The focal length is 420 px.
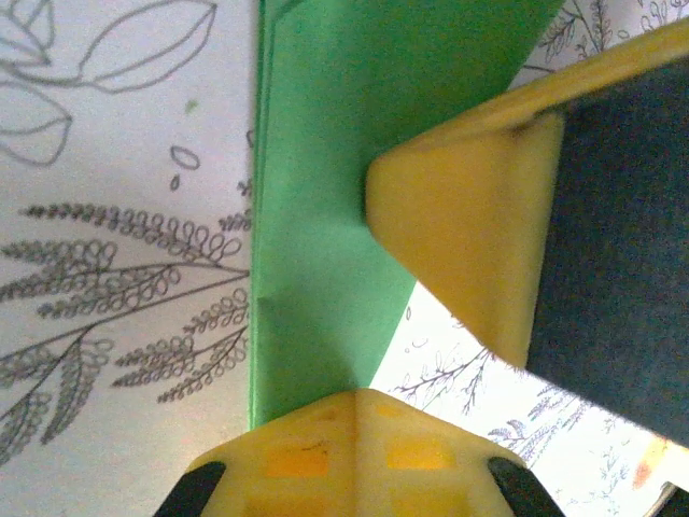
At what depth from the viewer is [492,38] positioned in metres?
0.087

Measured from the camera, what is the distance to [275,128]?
0.068 metres

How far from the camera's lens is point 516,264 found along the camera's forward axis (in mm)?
53

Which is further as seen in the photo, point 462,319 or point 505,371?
point 505,371

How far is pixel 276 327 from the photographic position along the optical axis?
0.079 metres

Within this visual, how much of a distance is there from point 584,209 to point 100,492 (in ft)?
0.275

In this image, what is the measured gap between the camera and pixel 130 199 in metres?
0.060

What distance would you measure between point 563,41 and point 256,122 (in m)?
0.084

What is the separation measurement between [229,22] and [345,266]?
46 millimetres

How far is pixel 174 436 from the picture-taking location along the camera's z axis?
0.073m

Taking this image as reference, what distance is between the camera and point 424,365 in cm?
10.6

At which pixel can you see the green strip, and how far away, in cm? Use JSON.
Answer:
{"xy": [323, 215], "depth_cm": 7.7}

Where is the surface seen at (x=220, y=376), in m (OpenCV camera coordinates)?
(-0.023, 0.021, 0.075)

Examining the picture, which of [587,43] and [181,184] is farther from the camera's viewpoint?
[587,43]

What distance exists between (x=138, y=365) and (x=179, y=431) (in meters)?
0.016

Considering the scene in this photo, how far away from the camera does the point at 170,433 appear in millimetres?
73

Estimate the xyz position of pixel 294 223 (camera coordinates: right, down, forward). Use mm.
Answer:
(-10, -6, 75)
